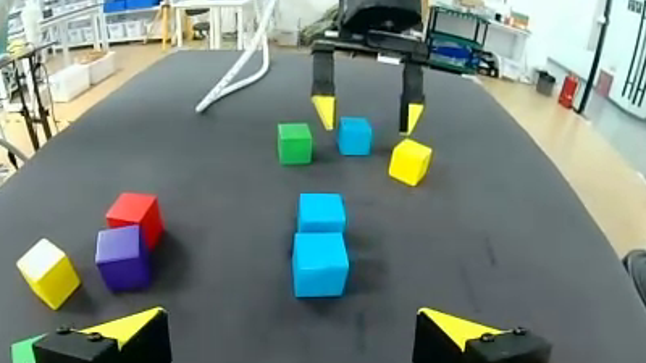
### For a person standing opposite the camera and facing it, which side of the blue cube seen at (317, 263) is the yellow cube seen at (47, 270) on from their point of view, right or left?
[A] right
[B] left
A

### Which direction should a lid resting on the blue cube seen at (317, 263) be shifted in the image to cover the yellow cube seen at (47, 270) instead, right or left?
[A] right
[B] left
B

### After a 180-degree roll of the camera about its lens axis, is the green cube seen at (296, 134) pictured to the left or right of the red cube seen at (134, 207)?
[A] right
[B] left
B

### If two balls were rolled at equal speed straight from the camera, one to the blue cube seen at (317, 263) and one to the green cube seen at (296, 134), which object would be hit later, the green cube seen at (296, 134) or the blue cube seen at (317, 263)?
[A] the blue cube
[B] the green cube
B

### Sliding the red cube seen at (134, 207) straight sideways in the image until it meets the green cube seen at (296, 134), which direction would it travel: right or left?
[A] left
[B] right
B

